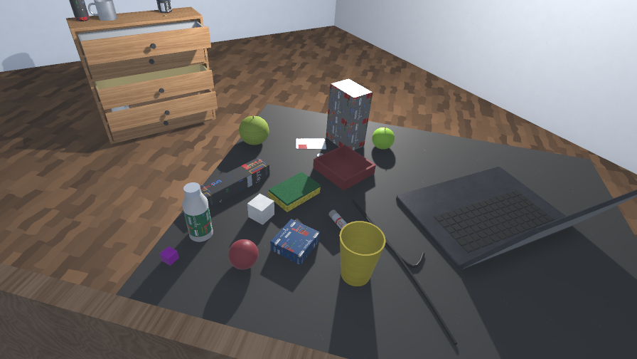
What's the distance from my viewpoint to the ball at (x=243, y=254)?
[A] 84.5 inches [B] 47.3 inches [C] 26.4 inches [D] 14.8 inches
C
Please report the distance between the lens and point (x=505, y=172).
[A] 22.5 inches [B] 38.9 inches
B
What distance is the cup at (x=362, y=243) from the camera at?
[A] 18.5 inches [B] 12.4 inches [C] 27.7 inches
C
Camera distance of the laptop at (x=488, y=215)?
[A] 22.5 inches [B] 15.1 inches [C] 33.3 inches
C
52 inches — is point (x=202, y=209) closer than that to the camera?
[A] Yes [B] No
A
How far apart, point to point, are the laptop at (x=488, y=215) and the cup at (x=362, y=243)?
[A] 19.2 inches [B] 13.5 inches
B
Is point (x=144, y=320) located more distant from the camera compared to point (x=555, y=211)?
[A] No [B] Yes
A
